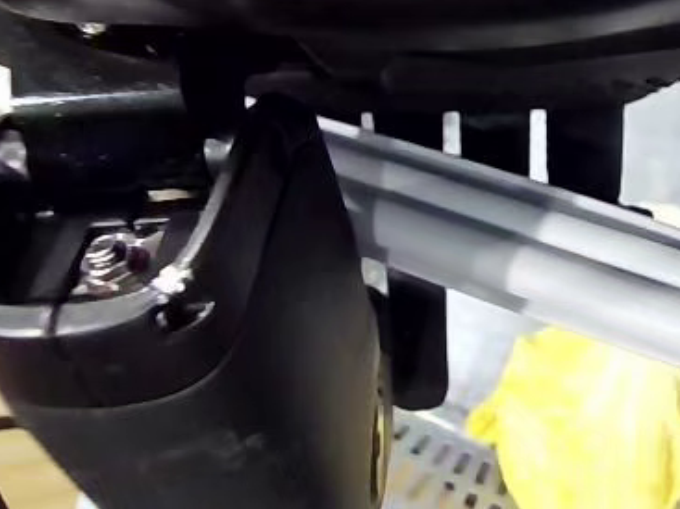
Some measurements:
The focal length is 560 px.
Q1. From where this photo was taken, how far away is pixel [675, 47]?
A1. about 5.7 centimetres

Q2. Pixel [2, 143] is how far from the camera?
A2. about 6.1 centimetres

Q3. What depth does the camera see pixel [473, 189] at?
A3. about 8.4 centimetres

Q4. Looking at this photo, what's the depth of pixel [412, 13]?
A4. about 5.0 centimetres

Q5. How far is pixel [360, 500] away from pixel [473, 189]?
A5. about 4.8 centimetres

